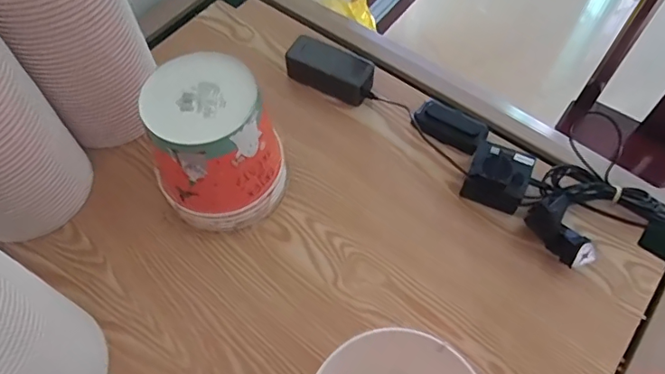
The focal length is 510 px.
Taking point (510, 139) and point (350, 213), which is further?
point (510, 139)

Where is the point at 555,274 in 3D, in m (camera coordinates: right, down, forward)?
(0.281, 0.110, 0.645)

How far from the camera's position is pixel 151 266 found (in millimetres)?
644

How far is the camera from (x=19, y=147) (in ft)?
1.971

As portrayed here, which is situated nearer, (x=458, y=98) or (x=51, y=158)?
(x=51, y=158)

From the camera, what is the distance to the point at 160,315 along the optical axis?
2.013 feet

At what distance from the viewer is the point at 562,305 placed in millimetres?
624

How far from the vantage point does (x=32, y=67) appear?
0.603 m

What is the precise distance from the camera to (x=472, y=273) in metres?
0.642

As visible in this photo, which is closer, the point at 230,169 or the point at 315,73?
the point at 230,169

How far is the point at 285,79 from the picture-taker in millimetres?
807

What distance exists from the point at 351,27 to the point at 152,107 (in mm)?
426

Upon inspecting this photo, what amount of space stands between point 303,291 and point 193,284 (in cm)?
13.6

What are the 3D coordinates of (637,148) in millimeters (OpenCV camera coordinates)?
(729, -92, 1223)

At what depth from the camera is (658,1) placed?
4.042 ft

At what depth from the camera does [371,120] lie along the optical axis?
2.496 feet

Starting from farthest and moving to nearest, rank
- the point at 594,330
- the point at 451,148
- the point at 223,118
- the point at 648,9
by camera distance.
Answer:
the point at 648,9, the point at 451,148, the point at 594,330, the point at 223,118

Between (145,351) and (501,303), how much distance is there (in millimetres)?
427

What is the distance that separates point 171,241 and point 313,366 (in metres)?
0.241

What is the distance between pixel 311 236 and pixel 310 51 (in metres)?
0.288

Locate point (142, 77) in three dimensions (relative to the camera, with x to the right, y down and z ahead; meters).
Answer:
(-0.265, -0.153, 0.712)

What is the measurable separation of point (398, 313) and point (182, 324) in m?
0.260

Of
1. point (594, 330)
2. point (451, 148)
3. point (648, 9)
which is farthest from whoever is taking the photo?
point (648, 9)
